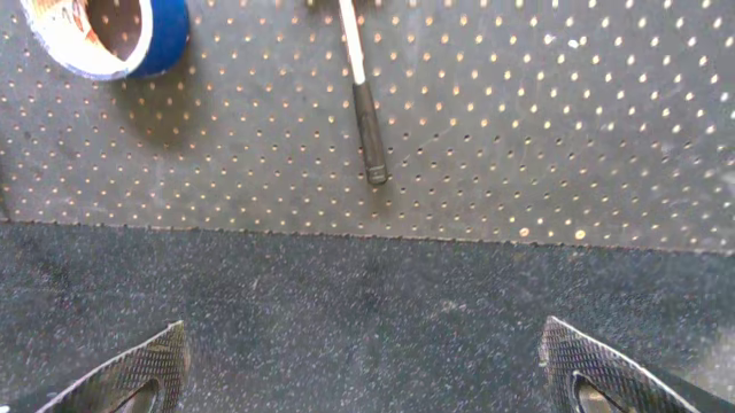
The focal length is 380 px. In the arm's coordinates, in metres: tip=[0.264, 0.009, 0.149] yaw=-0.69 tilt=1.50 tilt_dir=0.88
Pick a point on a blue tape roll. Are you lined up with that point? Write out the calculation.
Blue tape roll: at (57, 18)
Going straight down, the gripper lands: below the image
Error right in the image ≈ -0.228 m
Error up in the image ≈ 0.234 m
Image right, in the arm's axes = (cos(yaw), sin(yaw)) = (cos(-0.69), sin(-0.69)) = (0.771, -0.637)
Image up, in the arm's axes = (-sin(yaw), cos(yaw)) = (0.637, 0.771)
Move = error right × image right + error up × image up = -0.228 × (0.771, -0.637) + 0.234 × (0.637, 0.771) = (-0.027, 0.326) m
New position = tip + move = (0.264, 0.009) + (-0.027, 0.326) = (0.237, 0.335) m
Distance to move = √((-0.027)² + 0.326²) = 0.327 m
Lined up (within 0.02 m)? 0.327 ≥ 0.02, so no
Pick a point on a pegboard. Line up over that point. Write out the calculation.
Pegboard: at (555, 99)
Going straight down, the gripper lands: below the image
Error right in the image ≈ 0.144 m
Error up in the image ≈ 0.229 m
Image right, in the arm's axes = (cos(yaw), sin(yaw)) = (cos(-0.69), sin(-0.69)) = (0.771, -0.637)
Image up, in the arm's axes = (-sin(yaw), cos(yaw)) = (0.637, 0.771)
Move = error right × image right + error up × image up = 0.144 × (0.771, -0.637) + 0.229 × (0.637, 0.771) = (0.257, 0.085) m
New position = tip + move = (0.264, 0.009) + (0.257, 0.085) = (0.521, 0.094) m
Distance to move = √(0.257² + 0.085²) = 0.271 m
Lined up already (within 0.02 m)? 0.271 ≥ 0.02, so no
